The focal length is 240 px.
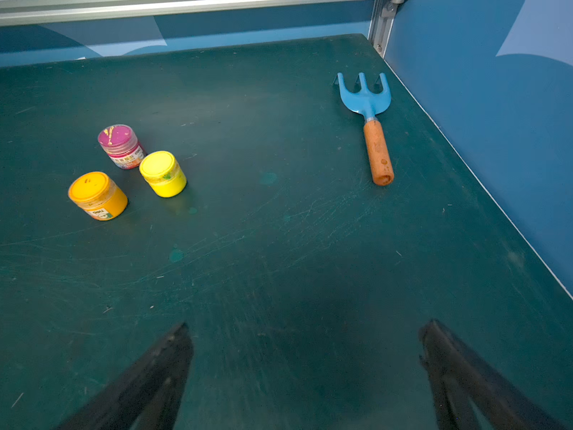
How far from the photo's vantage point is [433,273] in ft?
0.723

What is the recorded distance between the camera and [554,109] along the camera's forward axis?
200mm

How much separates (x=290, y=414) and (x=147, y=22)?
0.547m

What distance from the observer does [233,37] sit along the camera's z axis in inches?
17.61

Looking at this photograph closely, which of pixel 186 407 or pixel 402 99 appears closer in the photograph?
pixel 186 407

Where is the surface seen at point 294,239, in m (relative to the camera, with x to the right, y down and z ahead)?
(0.009, 0.022, 0.243)

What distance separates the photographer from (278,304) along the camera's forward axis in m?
0.212

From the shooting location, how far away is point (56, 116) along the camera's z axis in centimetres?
35.3

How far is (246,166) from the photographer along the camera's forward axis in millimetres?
297

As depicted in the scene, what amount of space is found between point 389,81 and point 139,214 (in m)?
0.409

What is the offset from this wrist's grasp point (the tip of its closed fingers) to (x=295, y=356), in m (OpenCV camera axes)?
(0.001, 0.056, 0.094)

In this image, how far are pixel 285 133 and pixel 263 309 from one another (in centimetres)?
21.5

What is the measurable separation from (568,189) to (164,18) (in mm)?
586

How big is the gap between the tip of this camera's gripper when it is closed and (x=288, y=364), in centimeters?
10.9

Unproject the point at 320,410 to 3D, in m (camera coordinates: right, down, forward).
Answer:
(0.025, 0.127, 0.174)

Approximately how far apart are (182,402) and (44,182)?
27.7 cm

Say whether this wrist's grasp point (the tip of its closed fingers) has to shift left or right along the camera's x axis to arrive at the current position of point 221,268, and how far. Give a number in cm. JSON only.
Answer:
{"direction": "left", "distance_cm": 6.7}

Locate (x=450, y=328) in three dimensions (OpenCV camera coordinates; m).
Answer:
(0.137, 0.087, 0.196)

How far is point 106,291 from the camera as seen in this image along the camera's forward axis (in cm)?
22.2

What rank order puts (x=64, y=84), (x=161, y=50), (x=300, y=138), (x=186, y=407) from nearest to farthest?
(x=186, y=407), (x=300, y=138), (x=64, y=84), (x=161, y=50)

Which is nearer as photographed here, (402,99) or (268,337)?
(268,337)

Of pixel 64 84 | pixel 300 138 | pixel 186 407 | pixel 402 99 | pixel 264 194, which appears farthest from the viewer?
pixel 64 84

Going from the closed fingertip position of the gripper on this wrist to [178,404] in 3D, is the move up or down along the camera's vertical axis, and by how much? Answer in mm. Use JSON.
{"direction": "down", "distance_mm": 20}

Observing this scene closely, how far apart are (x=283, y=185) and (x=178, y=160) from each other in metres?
0.137

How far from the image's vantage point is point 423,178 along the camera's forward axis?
27.9cm

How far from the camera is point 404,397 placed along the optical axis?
17.4 centimetres

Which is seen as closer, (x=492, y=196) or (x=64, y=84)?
(x=492, y=196)
